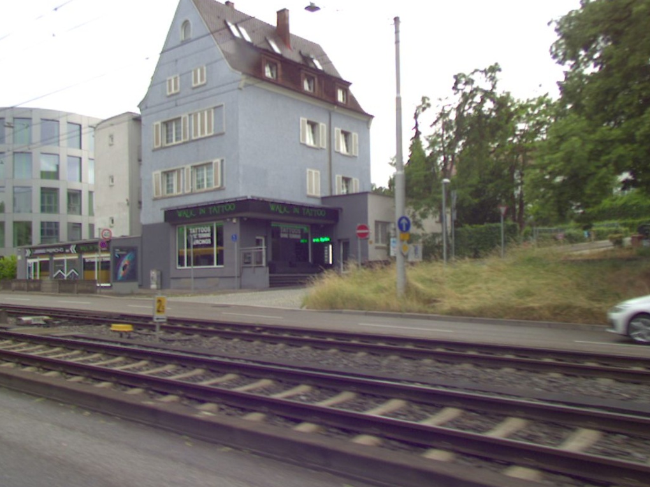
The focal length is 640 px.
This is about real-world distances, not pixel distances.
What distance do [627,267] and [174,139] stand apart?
86.7 ft

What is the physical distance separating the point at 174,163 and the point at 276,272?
9256mm

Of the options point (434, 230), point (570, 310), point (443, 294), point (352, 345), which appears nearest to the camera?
point (352, 345)

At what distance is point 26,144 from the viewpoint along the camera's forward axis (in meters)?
65.0

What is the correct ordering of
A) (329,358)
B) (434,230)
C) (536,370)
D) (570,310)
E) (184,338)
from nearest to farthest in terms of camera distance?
1. (536,370)
2. (329,358)
3. (184,338)
4. (570,310)
5. (434,230)

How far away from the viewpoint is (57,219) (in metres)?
65.4

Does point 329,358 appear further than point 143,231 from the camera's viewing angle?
No

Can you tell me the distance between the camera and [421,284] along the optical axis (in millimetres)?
23386

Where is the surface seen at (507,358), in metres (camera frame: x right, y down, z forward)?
(2.66, 1.64, 9.49)

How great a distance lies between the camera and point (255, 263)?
3343cm

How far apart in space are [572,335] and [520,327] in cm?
228

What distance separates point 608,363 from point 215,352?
6250 mm

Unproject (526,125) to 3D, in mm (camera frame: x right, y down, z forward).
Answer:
(15269, -8719, 49758)

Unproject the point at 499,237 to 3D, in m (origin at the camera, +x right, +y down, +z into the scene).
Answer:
(10.51, -0.37, 39.28)

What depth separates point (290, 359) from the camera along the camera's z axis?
10517mm

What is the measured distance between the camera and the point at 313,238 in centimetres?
3945

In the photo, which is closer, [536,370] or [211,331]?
[536,370]

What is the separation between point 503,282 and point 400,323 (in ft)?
14.9

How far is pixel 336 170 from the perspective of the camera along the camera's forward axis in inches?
1645

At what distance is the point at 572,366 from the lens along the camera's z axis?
8.90 m

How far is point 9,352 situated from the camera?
37.6 feet

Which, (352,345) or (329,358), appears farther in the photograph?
(352,345)

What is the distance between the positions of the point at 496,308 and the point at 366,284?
7.75 m
